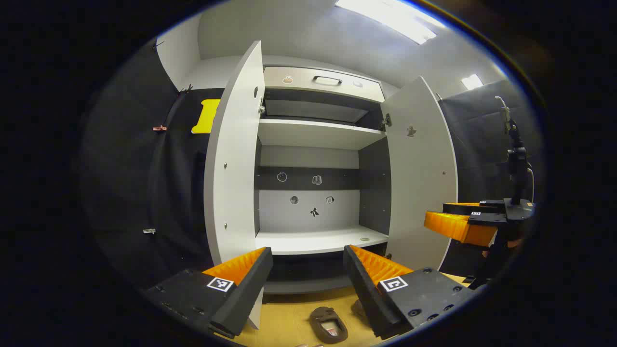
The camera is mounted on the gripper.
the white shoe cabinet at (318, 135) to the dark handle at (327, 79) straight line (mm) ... 278
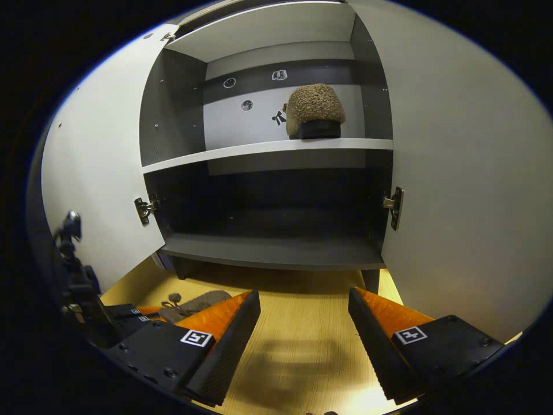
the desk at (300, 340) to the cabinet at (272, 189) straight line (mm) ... 421
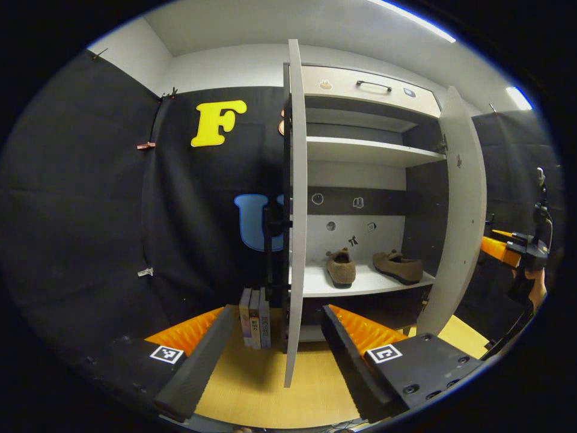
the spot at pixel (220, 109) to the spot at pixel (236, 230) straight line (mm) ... 786
